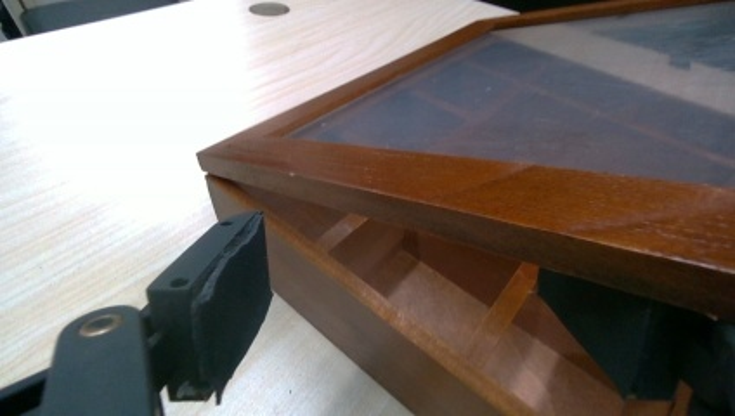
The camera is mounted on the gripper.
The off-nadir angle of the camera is 44 deg.
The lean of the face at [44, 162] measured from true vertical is 90 deg.
